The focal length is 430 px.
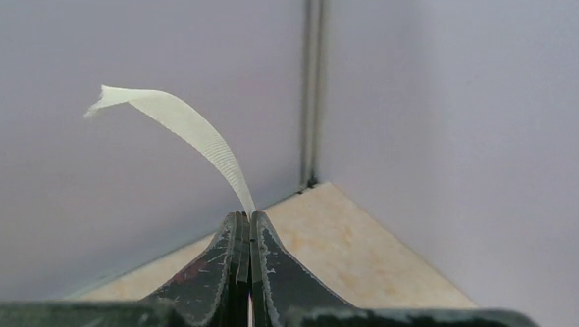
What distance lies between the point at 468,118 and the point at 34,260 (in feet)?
2.176

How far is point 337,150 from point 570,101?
0.419 metres

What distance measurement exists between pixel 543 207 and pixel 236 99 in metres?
0.457

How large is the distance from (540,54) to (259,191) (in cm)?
54.5

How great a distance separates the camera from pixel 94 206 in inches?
25.49

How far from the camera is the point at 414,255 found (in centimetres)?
72.6

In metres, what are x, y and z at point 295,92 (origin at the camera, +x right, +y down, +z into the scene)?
(0.010, -0.130, 0.777)

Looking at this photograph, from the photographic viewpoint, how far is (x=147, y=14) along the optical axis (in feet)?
1.774

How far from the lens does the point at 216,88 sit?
66.8 cm

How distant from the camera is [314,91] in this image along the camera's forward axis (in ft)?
2.551

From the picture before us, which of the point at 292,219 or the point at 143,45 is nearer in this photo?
the point at 143,45

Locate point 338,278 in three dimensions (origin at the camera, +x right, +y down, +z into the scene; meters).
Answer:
(0.076, 0.184, 0.684)

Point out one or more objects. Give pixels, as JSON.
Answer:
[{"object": "cream ribbon", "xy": [182, 131]}]

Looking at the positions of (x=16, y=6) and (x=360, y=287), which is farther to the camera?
(x=360, y=287)

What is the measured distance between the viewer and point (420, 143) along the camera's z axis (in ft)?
2.088

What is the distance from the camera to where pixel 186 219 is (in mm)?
784

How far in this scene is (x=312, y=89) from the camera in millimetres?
775

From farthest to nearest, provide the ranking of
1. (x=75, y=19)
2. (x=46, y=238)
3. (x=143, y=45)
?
(x=46, y=238)
(x=143, y=45)
(x=75, y=19)
